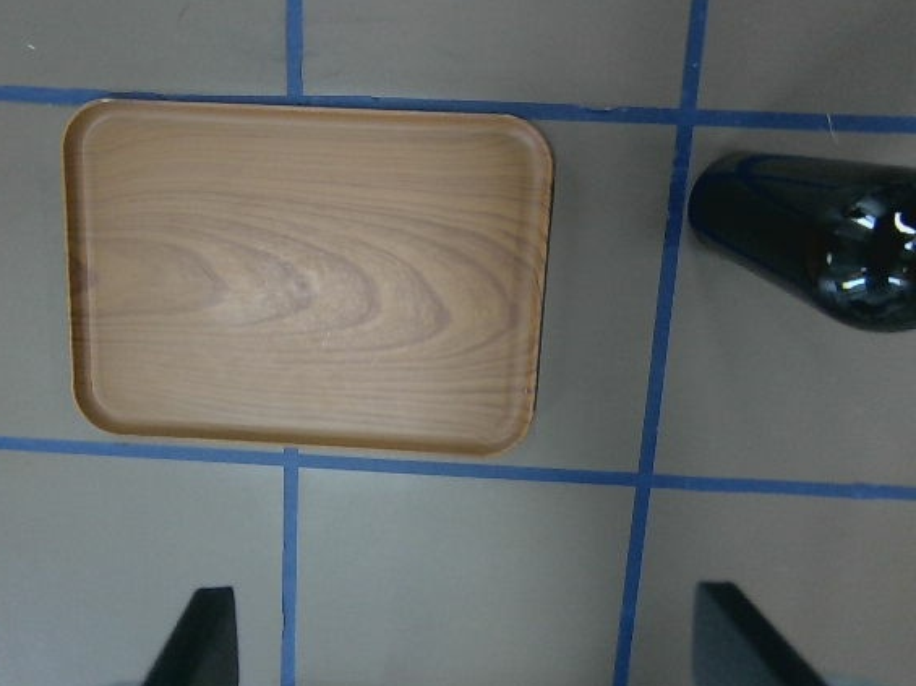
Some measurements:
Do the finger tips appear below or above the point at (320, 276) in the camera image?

below

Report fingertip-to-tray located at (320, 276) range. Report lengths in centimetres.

35.1 cm

